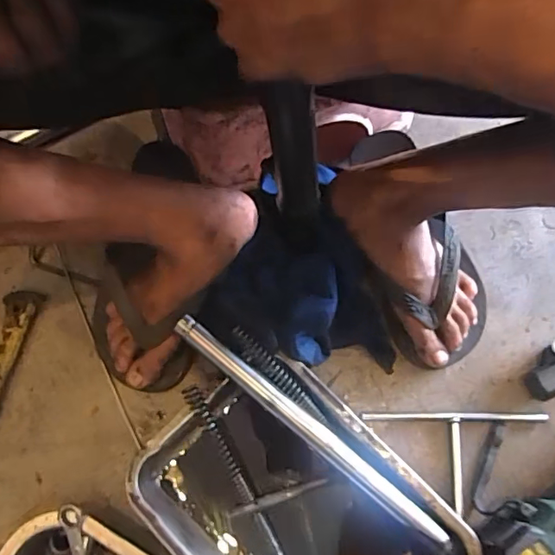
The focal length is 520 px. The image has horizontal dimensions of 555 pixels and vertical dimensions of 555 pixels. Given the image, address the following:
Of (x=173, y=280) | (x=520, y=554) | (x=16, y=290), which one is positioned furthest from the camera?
(x=16, y=290)

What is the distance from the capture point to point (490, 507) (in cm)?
50.5

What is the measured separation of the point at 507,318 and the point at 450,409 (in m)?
0.127

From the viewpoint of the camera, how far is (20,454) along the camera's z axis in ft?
1.827

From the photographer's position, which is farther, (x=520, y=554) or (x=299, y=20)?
(x=520, y=554)

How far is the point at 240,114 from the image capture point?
524 millimetres

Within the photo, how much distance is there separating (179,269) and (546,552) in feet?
1.396

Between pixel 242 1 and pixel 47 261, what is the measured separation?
0.461 metres

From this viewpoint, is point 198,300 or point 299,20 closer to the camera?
point 299,20

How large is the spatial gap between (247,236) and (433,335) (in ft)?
0.737

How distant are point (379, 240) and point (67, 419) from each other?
0.397 m

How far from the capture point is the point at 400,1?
25.4 cm

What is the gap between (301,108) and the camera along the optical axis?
1.290 ft

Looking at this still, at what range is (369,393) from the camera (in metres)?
0.559

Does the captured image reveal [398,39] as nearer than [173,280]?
Yes

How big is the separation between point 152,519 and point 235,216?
0.310 metres

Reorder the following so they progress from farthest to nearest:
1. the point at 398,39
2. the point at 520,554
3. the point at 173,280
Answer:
the point at 173,280 > the point at 520,554 > the point at 398,39

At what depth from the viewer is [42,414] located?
578 millimetres

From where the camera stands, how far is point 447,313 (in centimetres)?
53.8

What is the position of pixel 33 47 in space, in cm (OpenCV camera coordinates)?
(-11.2, -10.5, 25.4)

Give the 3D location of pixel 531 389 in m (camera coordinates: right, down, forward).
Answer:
(0.282, 0.126, 0.551)

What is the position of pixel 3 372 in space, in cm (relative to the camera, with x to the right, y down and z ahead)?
(-30.0, 10.6, 57.2)

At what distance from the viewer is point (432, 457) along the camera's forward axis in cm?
52.7
